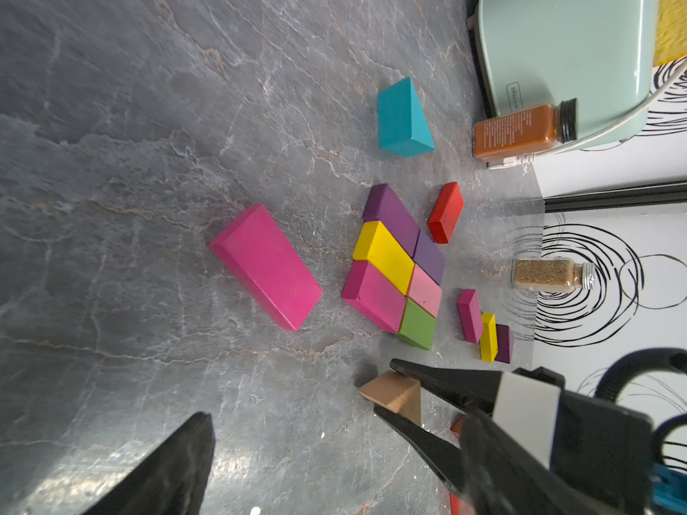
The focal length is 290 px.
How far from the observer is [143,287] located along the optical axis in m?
0.115

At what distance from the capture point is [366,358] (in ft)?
0.738

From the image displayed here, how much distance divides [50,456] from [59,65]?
0.125 metres

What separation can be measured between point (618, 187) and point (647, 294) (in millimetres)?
255

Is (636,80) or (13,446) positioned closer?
(13,446)

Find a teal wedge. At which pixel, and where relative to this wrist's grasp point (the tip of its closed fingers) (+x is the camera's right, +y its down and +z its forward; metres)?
(404, 120), offset (0.048, -0.147, 0.123)

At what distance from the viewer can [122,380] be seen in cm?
10.9

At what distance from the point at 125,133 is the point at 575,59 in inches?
17.50

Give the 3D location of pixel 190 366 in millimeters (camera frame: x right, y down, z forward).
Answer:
(-69, 46, 128)

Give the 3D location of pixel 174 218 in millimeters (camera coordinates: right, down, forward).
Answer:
(-74, -16, 123)

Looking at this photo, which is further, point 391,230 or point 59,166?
point 391,230

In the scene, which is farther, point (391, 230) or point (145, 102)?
point (391, 230)

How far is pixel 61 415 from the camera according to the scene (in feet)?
0.316

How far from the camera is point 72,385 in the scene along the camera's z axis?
0.099m

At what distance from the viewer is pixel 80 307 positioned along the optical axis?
0.329 ft

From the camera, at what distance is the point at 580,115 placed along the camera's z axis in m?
0.369

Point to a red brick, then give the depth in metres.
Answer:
(446, 212), 0.299 metres

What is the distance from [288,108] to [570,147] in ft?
1.271

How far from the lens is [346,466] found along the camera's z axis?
0.683ft
